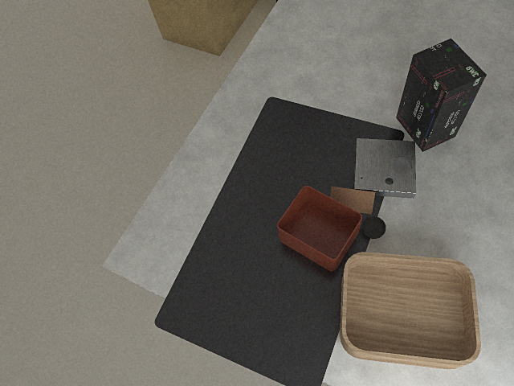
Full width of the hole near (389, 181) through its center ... 0.020 m
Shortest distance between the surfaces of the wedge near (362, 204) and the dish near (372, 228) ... 0.014 m
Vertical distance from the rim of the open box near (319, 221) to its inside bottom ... 0.079 m
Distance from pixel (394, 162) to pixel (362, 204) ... 0.142 m
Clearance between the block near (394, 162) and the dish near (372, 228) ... 0.063 m
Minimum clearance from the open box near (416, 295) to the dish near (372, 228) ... 0.057 m
